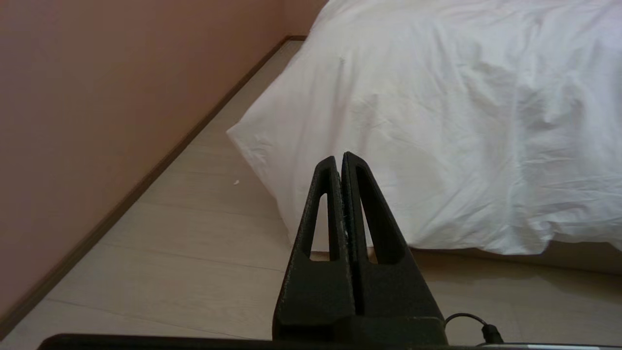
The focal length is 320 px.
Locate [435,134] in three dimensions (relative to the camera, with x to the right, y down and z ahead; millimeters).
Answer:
(224, -73, 573)

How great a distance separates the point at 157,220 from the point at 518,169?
105.1 centimetres

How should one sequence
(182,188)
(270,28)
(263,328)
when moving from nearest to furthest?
(263,328), (182,188), (270,28)

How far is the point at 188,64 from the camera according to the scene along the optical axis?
1.436 metres

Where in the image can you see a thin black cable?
(466, 315)

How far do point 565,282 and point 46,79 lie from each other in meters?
1.455

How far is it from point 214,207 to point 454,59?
2.885ft

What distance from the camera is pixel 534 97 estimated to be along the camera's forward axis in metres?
0.531

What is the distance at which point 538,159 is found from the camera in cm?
55.8

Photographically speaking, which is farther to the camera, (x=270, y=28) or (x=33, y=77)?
(x=270, y=28)

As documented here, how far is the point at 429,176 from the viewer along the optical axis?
0.580 metres

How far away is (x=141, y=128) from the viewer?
3.868 ft

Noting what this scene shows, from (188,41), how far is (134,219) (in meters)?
0.824

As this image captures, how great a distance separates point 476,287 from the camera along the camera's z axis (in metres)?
0.813

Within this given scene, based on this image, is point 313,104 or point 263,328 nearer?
point 313,104

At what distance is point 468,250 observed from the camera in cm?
86.5

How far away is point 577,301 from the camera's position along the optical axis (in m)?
0.771

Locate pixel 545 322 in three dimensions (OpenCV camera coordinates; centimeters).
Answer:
(55.4, 34.9, 73.4)
